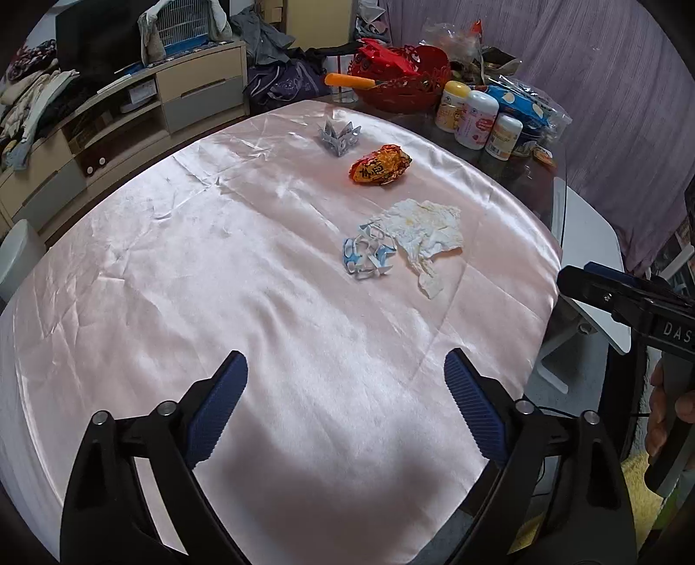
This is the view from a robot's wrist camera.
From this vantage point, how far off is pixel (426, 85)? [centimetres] 36.0
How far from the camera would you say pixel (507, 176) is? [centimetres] 37.5
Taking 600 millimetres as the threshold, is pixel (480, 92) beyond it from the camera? no
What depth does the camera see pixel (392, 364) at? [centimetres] 18.3
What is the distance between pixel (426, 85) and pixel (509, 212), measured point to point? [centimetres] 27.2
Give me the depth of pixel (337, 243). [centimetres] 23.9
